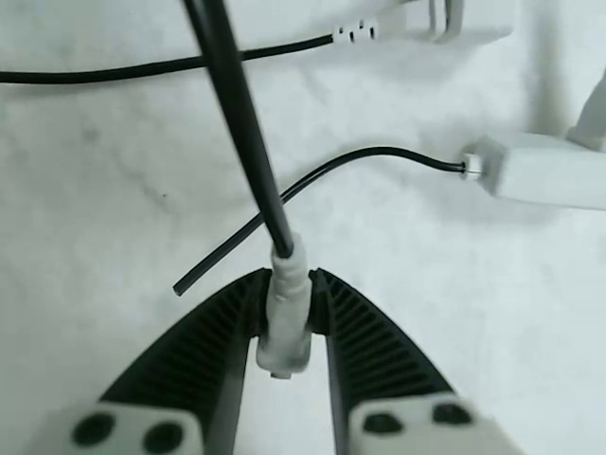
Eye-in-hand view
[request] which one closer to camera, the spot at pixel 321,281 or the spot at pixel 587,318? Reply in plain English.
[reply] The spot at pixel 321,281 is nearer.
[request] Give the depth of the spot at pixel 92,103 relative to the camera. [mm] Reply in plain English.
[reply] 172 mm.
[request] Compute the norm of the vector from the spot at pixel 321,281 to the spot at pixel 47,30. [mm] Reply in plain English.
[reply] 144 mm or so.
[request] distance camera the spot at pixel 551,128
[mm] Reply in plain English.
[reply] Roughly 165 mm from the viewpoint.
[request] i need the depth for the spot at pixel 159,152
[mm] Reply in plain English.
[reply] The spot at pixel 159,152 sits about 175 mm away.
[request] How far back from the lens is the spot at pixel 156,215 in mm? Reply in plain English.
[reply] 180 mm from the camera.
[request] What's the depth to the spot at pixel 47,30 in mm? Reply in plain English.
[reply] Looks like 166 mm.
